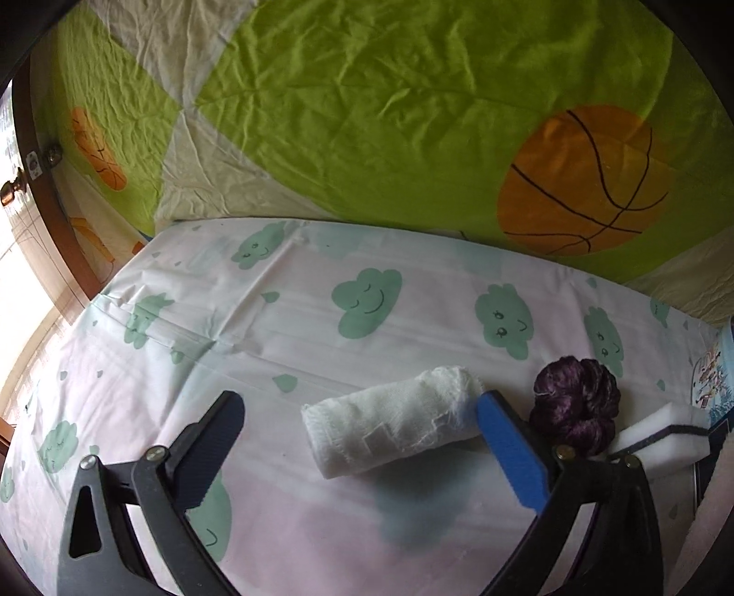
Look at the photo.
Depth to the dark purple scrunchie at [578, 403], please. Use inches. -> 3.9
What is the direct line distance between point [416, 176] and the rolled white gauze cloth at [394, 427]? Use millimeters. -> 159
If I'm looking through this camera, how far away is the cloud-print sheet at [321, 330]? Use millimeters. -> 174
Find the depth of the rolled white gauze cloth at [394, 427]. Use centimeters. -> 10.2
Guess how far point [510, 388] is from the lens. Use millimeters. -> 139
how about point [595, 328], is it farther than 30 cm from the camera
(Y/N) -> N
